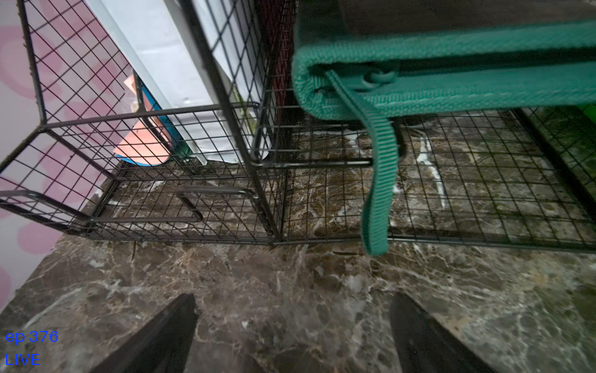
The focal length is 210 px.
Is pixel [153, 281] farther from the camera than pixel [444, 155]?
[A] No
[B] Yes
[A] No
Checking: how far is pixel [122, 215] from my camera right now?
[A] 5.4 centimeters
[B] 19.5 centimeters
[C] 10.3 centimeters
[B] 19.5 centimeters
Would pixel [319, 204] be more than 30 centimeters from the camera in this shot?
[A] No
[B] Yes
[A] No
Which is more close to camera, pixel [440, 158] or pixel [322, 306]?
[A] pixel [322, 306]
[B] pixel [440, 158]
[A] pixel [322, 306]
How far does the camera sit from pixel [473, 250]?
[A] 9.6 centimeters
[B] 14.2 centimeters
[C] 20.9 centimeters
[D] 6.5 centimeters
[B] 14.2 centimeters
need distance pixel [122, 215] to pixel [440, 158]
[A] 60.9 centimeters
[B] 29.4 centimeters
[B] 29.4 centimeters
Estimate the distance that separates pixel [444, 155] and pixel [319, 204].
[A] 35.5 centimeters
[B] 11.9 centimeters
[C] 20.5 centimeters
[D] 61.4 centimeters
[B] 11.9 centimeters
